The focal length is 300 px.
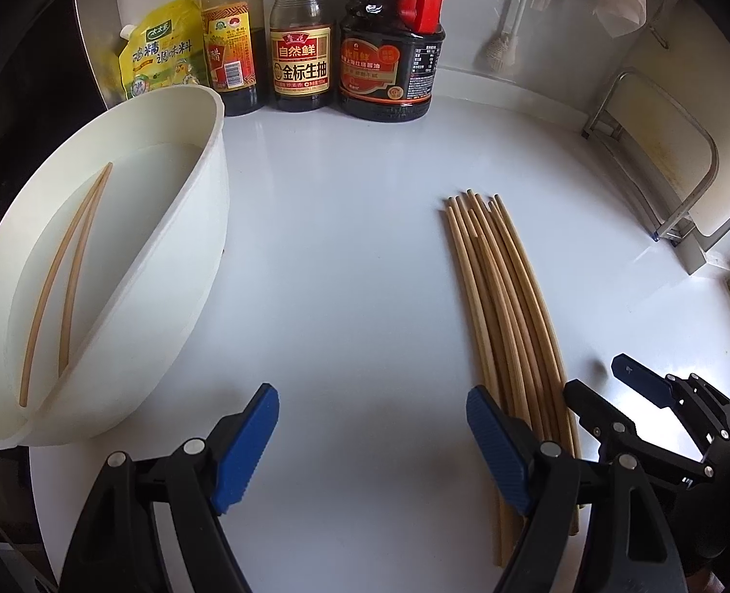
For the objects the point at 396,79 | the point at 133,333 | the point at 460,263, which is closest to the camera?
the point at 133,333

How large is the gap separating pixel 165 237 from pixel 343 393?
10.9 cm

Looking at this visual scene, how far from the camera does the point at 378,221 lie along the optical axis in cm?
19.7

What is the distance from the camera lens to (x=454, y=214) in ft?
0.664

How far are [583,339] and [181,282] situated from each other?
0.242 metres

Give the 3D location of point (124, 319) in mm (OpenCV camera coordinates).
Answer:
(-85, 7, 78)

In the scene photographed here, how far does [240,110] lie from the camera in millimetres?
262

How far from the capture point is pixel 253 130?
0.823 ft

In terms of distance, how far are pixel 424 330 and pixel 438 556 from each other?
0.419ft

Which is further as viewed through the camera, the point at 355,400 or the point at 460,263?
the point at 460,263

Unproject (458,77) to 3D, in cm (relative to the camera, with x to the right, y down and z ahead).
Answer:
(11.6, -28.3, 28.9)

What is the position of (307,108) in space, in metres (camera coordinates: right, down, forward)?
(-0.062, -0.200, 0.264)

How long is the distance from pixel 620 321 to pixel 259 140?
358mm

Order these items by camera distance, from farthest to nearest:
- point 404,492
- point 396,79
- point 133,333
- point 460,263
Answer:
point 396,79 > point 460,263 > point 404,492 > point 133,333

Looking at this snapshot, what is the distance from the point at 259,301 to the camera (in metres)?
0.165

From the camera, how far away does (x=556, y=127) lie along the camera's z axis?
0.322m

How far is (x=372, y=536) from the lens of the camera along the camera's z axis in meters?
0.110

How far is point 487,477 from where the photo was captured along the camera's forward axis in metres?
0.125

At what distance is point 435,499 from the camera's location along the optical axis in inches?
4.71

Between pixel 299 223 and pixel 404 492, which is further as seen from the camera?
pixel 299 223

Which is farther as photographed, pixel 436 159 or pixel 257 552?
pixel 436 159

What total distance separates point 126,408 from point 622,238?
42.9cm

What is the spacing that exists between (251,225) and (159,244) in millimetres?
109
